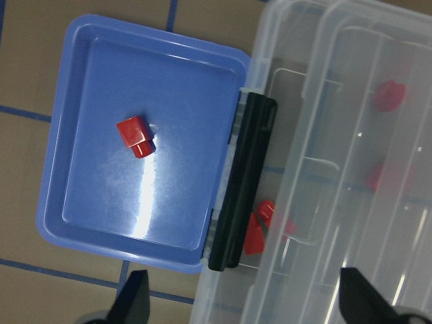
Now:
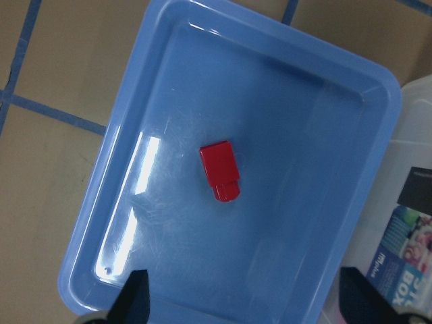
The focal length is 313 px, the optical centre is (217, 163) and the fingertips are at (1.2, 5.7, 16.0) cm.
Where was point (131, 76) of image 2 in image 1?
[62, 81]
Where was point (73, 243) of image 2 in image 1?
[42, 194]
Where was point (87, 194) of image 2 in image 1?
[46, 161]
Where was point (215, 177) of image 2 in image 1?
[130, 141]
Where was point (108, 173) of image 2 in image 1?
[58, 147]
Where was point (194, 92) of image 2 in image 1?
[112, 86]
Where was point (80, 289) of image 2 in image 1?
[53, 227]
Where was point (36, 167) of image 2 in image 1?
[14, 149]
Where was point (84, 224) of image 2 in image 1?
[47, 181]
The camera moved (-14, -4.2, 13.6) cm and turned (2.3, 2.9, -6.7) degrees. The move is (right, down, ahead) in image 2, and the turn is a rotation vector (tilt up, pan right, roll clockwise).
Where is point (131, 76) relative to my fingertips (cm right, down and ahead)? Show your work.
Same point in image 1: (62, 81)
Lens distortion: small
Corrected for the turn = (62, 81) rotated by (-2.3, -2.9, 6.7) degrees = (54, 74)
Parallax in x = 54 − 131 = -77 px
Pixels from centre = 54 − 217 = -163 px
Depth = (focal length × move right − pixels from centre × move ahead) / parallax = (313 × (-14) − (-163) × 13.6) / (-77) = (-4382 − (-2216.8)) / (-77) = -2165.2 / (-77) = 28.1 cm
Right of the camera = (x − centre x) × depth / focal length = (131 − 217) × 28.1 / 313 = -7.7 cm
Down from the camera = (y − centre y) × depth / focal length = (76 − 163) × 28.1 / 313 = -7.8 cm
From the fingertips = (right, down, depth) − fingertips = (-7.7, -7.8, 28.1) − (1.2, 5.7, 16.0) = (-8.9, -13.5, 12.1) cm
Would the fingertips close on that exact spot? no
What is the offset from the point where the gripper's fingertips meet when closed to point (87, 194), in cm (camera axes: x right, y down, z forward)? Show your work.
Same point in image 1: (46, 161)
Lens distortion: small
Corrected for the turn = (46, 161) rotated by (-2.3, -2.9, 6.7) degrees = (26, 152)
Parallax in x = 26 − 87 = -61 px
Pixels from centre = 26 − 217 = -191 px
Depth = (focal length × move right − pixels from centre × move ahead) / parallax = (313 × (-14) − (-191) × 13.6) / (-61) = (-4382 − (-2597.6)) / (-61) = -1784.4 / (-61) = 29.3 cm
Right of the camera = (x − centre x) × depth / focal length = (87 − 217) × 29.3 / 313 = -12.2 cm
Down from the camera = (y − centre y) × depth / focal length = (194 − 163) × 29.3 / 313 = 2.9 cm
From the fingertips = (right, down, depth) − fingertips = (-12.2, 2.9, 29.3) − (1.2, 5.7, 16.0) = (-13.4, -2.8, 13.3) cm
Would the fingertips close on that exact spot? no
